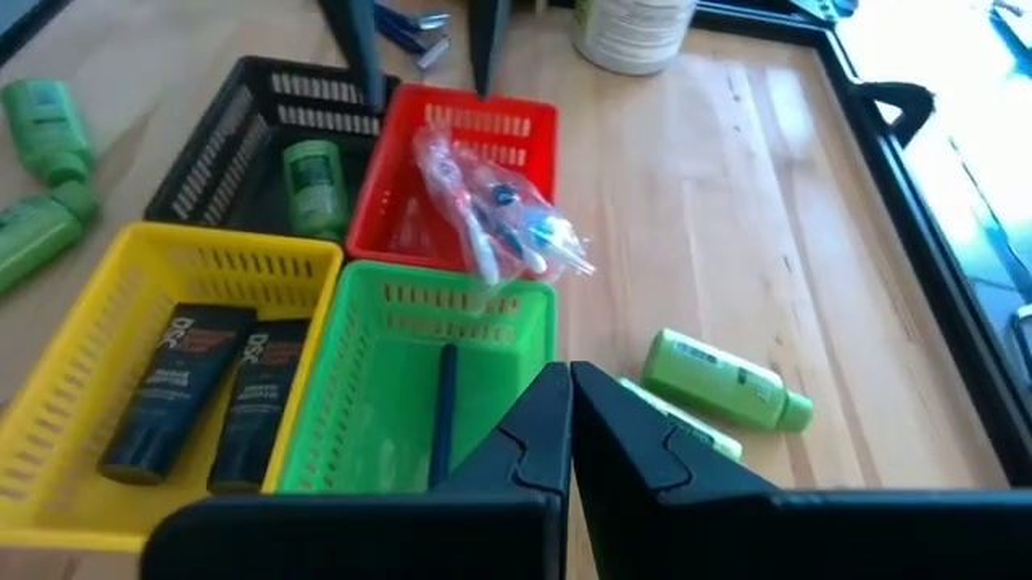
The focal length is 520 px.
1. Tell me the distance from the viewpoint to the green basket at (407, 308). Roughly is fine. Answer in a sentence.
The estimated depth of the green basket at (407, 308) from the camera is 0.30 metres.
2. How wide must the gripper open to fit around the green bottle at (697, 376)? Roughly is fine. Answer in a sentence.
The real width of the green bottle at (697, 376) is roughly 0.03 metres.
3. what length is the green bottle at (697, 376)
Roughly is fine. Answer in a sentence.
The maximum extent of the green bottle at (697, 376) is roughly 0.10 metres.
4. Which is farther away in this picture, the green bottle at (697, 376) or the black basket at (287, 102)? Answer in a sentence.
In this photo, of the green bottle at (697, 376) and the black basket at (287, 102), the more distant one is the black basket.
